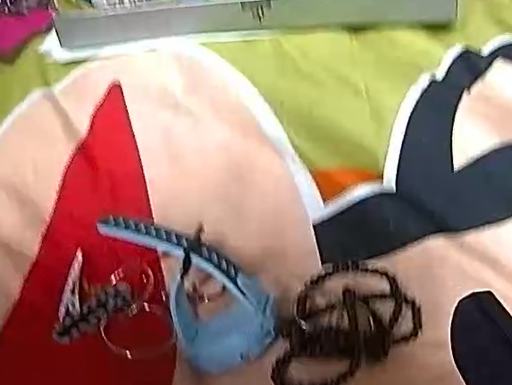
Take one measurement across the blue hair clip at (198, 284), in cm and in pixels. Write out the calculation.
Physical span ≈ 8.7 cm
Endpoints: (159, 226), (251, 361)
Span in pixels = √((251 - 159)² + (361 - 226)²) = 163 px
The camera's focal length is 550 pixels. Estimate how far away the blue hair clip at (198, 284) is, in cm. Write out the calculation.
Distance = focal length × physical span / span in pixels = 550 × 8.7 / 163 = 29.4 cm
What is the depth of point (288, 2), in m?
0.42
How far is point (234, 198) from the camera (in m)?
0.37
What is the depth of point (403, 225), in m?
0.31
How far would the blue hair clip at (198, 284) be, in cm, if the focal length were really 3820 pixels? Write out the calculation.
Distance = focal length × physical span / span in pixels = 3820 × 8.7 / 163 = 203.9 cm
